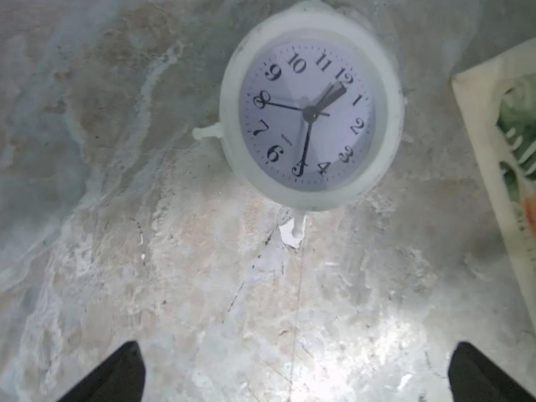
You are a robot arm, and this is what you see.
Q: Are my fingertips within 20 cm of the white alarm clock at 310,112? Write 1 for yes and 0 for no.
A: 1
